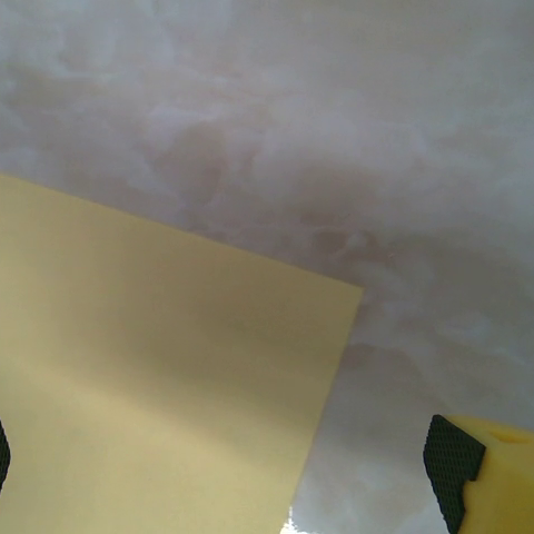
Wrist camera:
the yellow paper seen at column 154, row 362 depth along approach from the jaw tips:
4.5 centimeters
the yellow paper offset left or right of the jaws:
2.0 centimeters to the left
